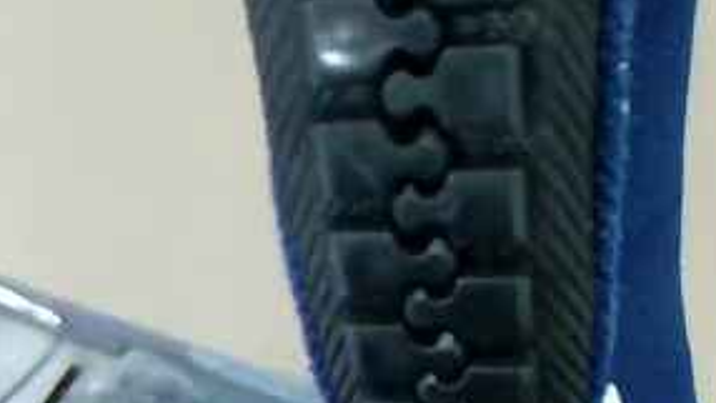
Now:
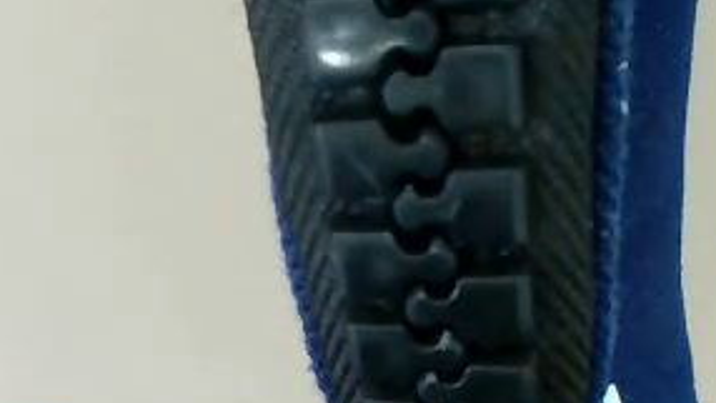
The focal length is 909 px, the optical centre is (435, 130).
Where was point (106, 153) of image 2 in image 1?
[143, 43]
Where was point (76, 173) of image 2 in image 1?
[109, 51]
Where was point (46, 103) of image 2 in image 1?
out of view
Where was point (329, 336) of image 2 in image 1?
on the gripper
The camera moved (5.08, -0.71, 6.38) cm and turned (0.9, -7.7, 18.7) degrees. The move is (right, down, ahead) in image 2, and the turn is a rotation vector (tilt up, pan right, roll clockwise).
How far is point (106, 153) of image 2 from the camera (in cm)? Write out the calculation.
In image 1: (143, 43)
Lens distortion: too large to triangulate
Depth ≈ 36.0 cm
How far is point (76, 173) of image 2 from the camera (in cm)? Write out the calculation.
In image 1: (109, 51)
Lens distortion: too large to triangulate
Depth ≈ 36.6 cm
